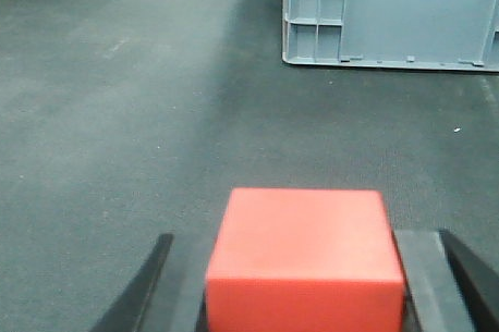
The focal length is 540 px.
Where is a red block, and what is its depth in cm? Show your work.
Location: (305, 283)
Opposite edges: (207, 294), (402, 294)
Apparent size = 402 − 207 = 195 px
Physical size ≈ 3.3 cm
Depth = focal length × physical size ÷ apparent size = 540 × 3.3 ÷ 195 = 9.1 cm
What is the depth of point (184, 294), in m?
0.09
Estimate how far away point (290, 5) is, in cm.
76.7
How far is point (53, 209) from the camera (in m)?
0.50
